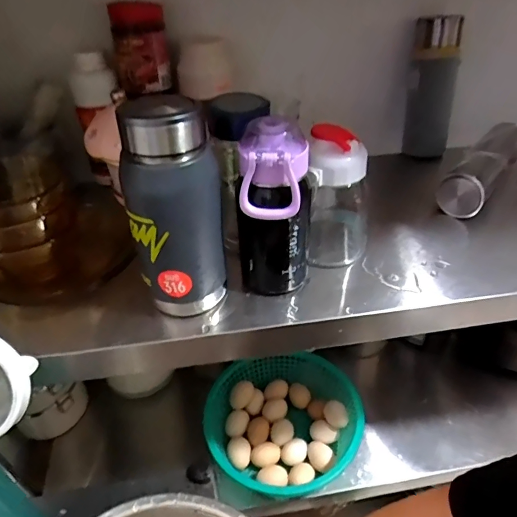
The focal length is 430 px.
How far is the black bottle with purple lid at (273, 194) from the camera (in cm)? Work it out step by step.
Edges: (273, 115), (273, 295)
True size ≈ 19.1 cm
Apparent size = 295 - 115 = 180 px
Depth = focal length · true size / apparent size = 430 · 19.1 / 180 = 45.6 cm
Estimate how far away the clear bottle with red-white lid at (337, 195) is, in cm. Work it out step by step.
Edges: (337, 124), (335, 267)
True size ≈ 17.4 cm
Apparent size = √((337 - 335)² + (267 - 124)²) = 143 px
Depth = focal length · true size / apparent size = 430 · 17.4 / 143 = 52.3 cm
